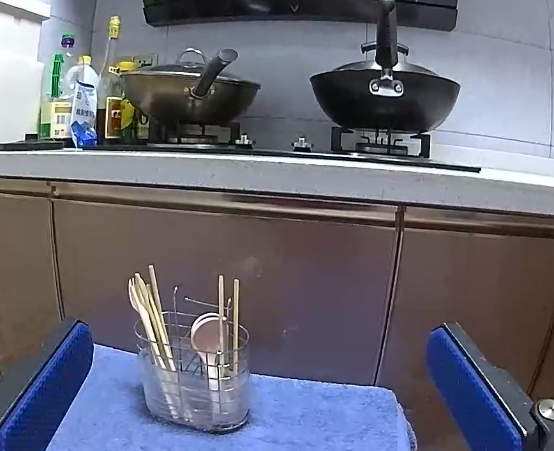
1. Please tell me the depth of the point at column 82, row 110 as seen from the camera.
32 inches
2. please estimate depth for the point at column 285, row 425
19 inches
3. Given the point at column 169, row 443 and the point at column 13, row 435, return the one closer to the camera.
the point at column 13, row 435
